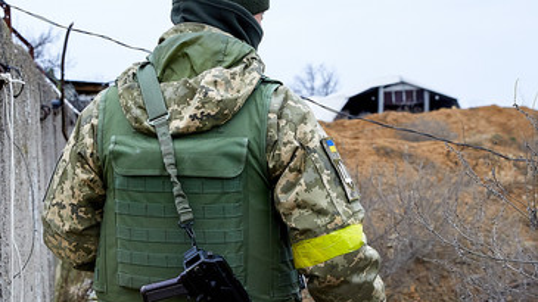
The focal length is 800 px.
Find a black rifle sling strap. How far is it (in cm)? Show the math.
Position in the image: (165, 142)
Opposite edges: (145, 61), (195, 246)
Size in the image = sqrt((195 - 145)**2 + (246 - 61)**2) = 192 px
Actual size ~ 38.0 cm
Distance from the camera = focal length * actual size / size in the image = 800 * 38.0 / 192 = 158.3 cm
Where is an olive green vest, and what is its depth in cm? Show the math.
Position in the image: (212, 204)
Opposite edges: (103, 206), (277, 215)
Size in the image = sqrt((277 - 103)**2 + (215 - 206)**2) = 174 px
Actual size ~ 34.9 cm
Distance from the camera = focal length * actual size / size in the image = 800 * 34.9 / 174 = 160.5 cm
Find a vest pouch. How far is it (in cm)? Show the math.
Position in the image: (156, 206)
Opposite edges: (108, 289), (242, 137)
Size in the image = sqrt((242 - 108)**2 + (289 - 137)**2) = 203 px
Actual size ~ 40.3 cm
Distance from the camera = focal length * actual size / size in the image = 800 * 40.3 / 203 = 158.8 cm
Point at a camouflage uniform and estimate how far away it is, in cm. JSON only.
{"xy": [313, 243], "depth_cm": 155.2}
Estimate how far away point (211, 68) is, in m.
1.600
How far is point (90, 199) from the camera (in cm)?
173.5
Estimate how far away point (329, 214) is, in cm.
153.7
